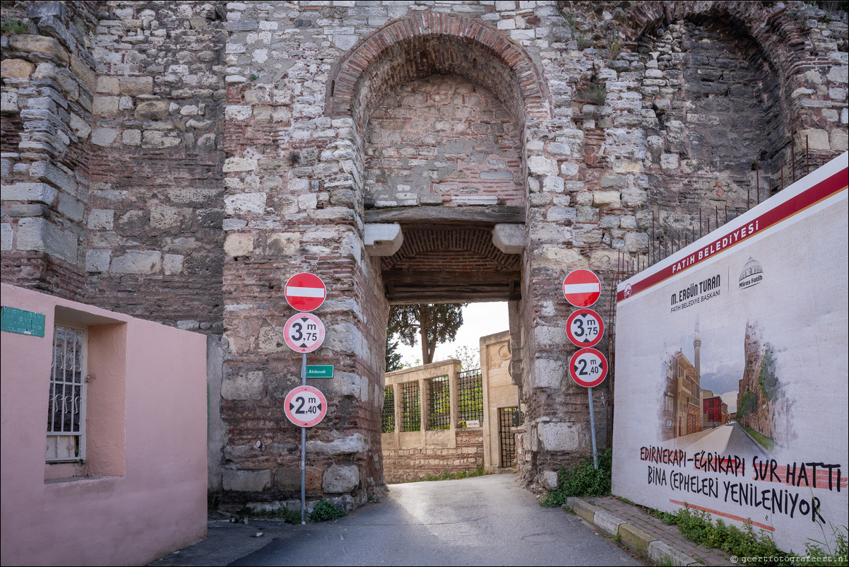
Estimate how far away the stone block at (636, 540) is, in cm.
443.4
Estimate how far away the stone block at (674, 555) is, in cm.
392.0
